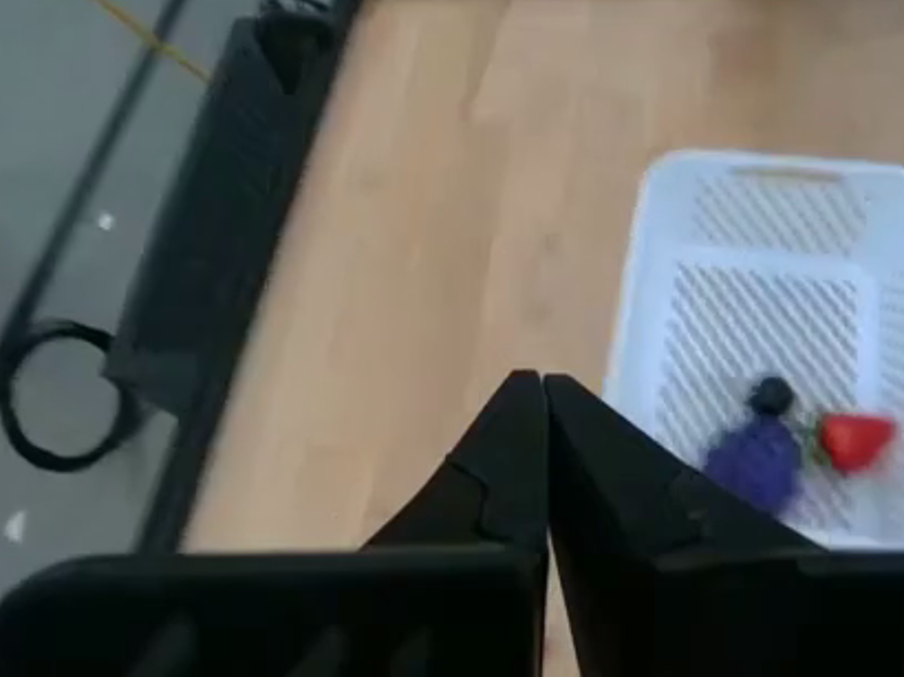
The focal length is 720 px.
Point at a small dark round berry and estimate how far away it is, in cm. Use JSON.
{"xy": [770, 400], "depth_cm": 38.6}
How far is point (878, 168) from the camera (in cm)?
36.4
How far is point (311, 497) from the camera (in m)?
0.434
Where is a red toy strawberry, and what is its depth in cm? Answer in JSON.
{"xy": [854, 435], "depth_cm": 36.1}
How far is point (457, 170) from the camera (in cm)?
53.4
